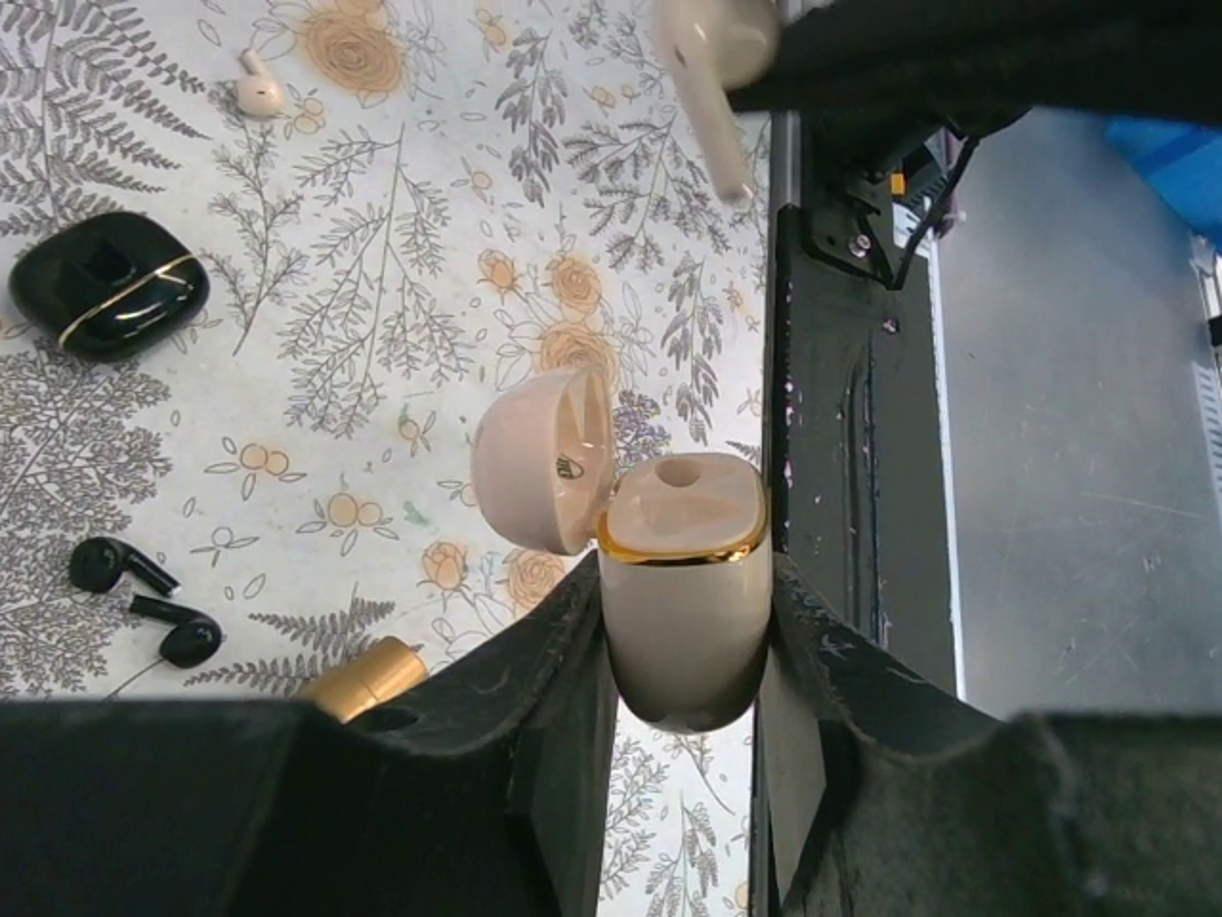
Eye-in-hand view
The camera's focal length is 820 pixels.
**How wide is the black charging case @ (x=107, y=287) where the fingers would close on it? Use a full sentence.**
The width across the black charging case @ (x=107, y=287) works out to 0.051 meters.

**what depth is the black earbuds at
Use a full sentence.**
In camera coordinates, the black earbuds has a depth of 0.260 meters.

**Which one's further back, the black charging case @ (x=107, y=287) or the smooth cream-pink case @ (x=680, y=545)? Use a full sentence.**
Of the black charging case @ (x=107, y=287) and the smooth cream-pink case @ (x=680, y=545), the one with the larger depth is the black charging case.

